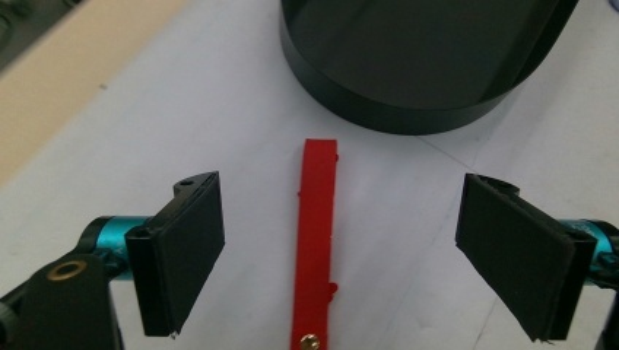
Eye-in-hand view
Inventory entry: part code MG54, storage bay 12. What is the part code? The part code is MG54.
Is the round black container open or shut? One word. Open
Tell me the distance between the camera and the surface at x=403, y=244. 15.6 cm
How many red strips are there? Just one.
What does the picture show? Two black gripper jaws are held apart over a pale surface, with a red strip between them and a round black container beyond.
Guess how far the surface at x=194, y=56 is from the lens. 19.3 cm
